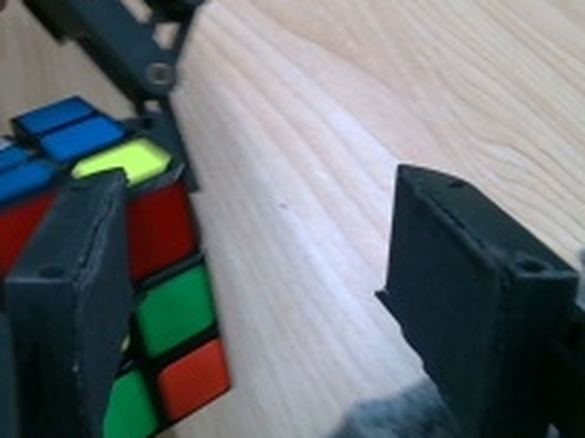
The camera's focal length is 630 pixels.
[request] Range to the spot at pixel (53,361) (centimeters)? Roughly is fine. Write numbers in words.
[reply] seven centimetres
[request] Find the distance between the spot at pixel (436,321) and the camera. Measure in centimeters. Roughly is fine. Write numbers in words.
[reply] nine centimetres
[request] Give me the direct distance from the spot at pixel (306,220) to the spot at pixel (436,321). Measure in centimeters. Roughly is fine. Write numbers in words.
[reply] eleven centimetres
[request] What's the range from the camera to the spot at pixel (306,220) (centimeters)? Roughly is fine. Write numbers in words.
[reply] twenty centimetres
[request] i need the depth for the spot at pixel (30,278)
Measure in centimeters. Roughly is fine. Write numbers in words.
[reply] six centimetres
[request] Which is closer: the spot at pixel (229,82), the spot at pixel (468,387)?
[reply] the spot at pixel (468,387)
